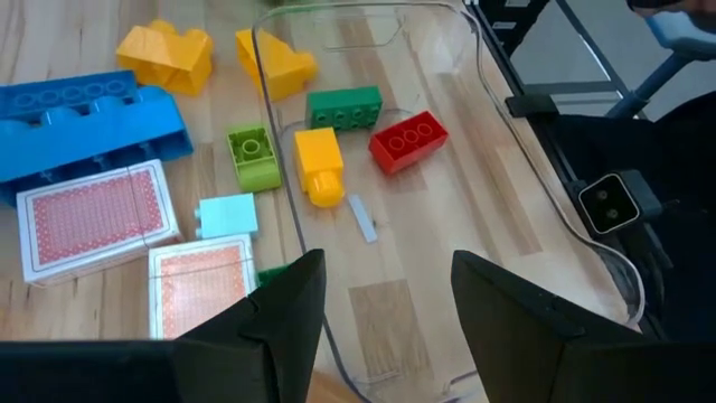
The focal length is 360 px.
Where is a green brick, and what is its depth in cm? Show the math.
Location: (344, 109)
Endpoints: (306, 113), (380, 106)
Span in the image = √((380 − 306)² + (113 − 106)²) = 74 px
Actual span ≈ 6.5 cm
Depth = focal length × actual span ÷ span in the image = 360 × 6.5 ÷ 74 = 31.6 cm
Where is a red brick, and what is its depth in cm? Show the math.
Location: (408, 142)
Endpoints: (398, 122), (418, 161)
Span in the image = √((418 − 398)² + (161 − 122)²) = 44 px
Actual span ≈ 3.9 cm
Depth = focal length × actual span ÷ span in the image = 360 × 3.9 ÷ 44 = 31.9 cm
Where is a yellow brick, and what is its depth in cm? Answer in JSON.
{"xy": [321, 165], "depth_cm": 27.6}
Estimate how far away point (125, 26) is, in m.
0.35
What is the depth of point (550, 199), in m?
0.34
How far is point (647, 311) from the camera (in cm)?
30.5
